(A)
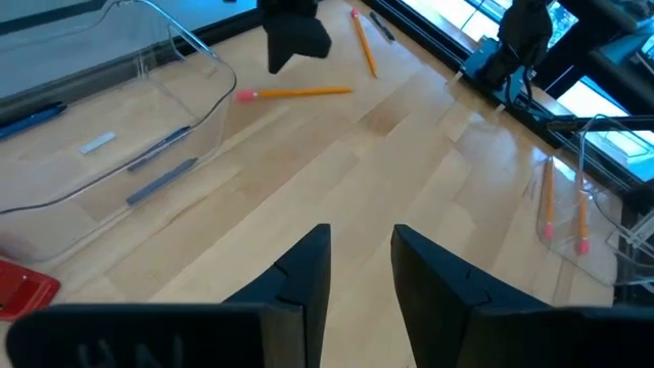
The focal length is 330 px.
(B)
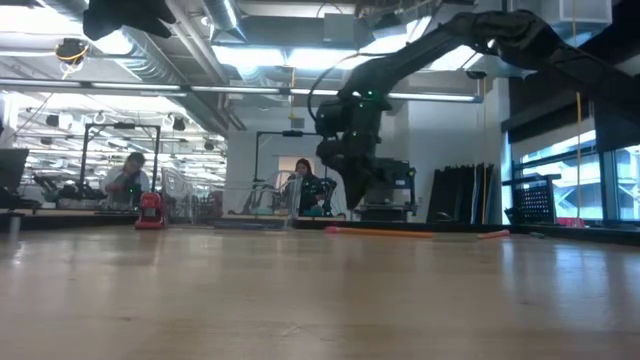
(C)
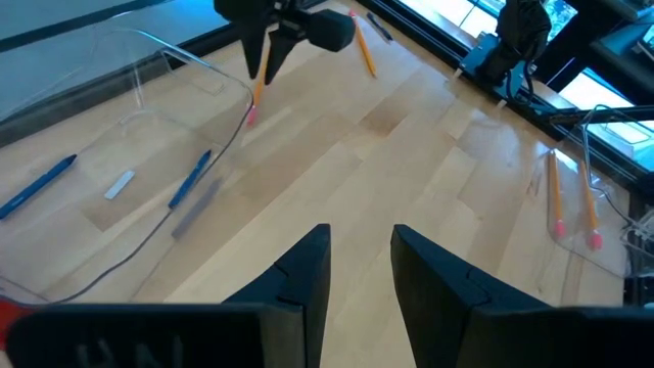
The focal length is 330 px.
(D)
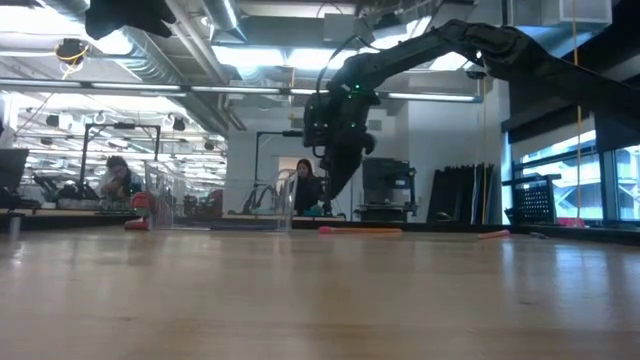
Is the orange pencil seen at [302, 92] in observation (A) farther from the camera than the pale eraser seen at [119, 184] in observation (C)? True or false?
True.
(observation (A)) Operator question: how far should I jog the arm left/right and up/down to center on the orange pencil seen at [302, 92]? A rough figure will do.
Left: 6 cm and up: 2 cm.
